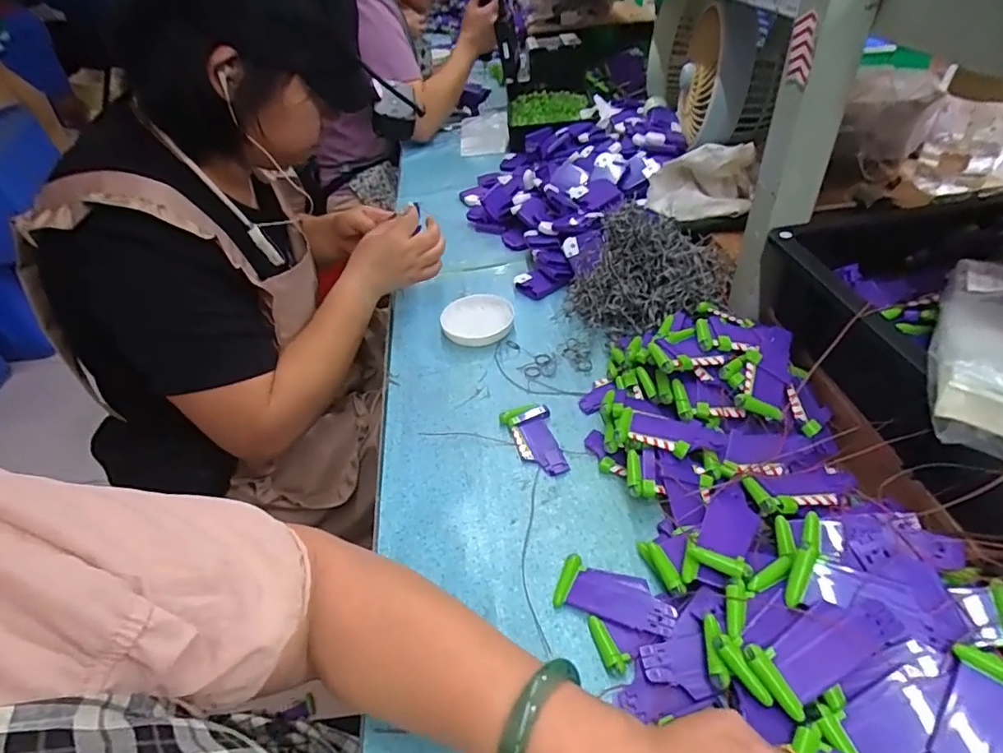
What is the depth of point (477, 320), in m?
0.68
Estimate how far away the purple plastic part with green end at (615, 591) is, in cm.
40.8
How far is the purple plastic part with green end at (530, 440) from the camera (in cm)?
53.8
